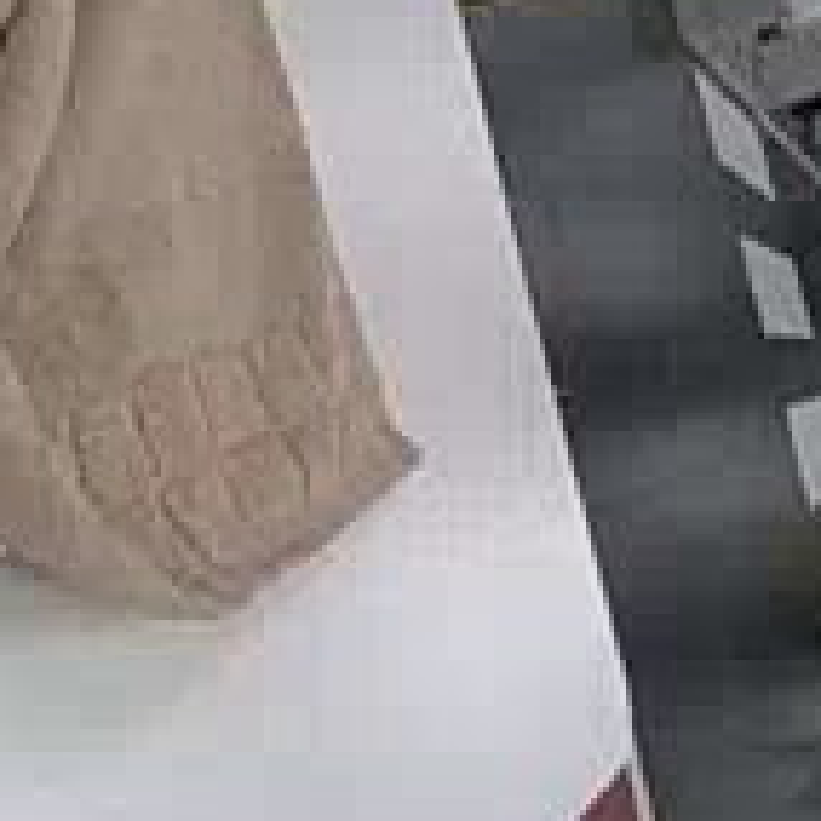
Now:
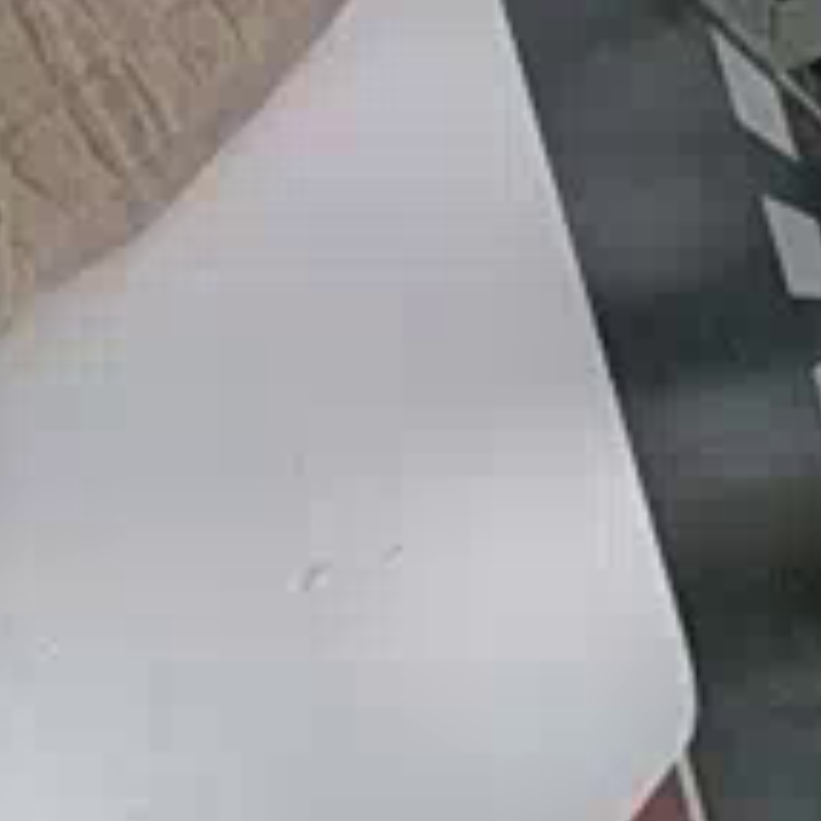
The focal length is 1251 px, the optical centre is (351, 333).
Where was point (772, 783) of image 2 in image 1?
out of view
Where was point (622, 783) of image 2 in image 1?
[550, 805]
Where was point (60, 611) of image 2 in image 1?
out of view
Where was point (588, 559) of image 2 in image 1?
[525, 583]
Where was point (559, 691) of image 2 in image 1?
[489, 712]
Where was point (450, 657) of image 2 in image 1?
[378, 673]
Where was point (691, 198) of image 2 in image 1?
[668, 234]
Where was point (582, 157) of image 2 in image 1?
[560, 191]
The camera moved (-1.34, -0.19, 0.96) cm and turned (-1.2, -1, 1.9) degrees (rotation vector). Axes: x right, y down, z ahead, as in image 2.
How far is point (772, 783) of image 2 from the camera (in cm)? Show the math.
In image 1: out of view, so can't triangulate
Depth by eye ≈ 373.4 cm
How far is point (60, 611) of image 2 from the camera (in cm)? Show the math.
In image 1: out of view, so can't triangulate
Depth by eye ≈ 28.9 cm
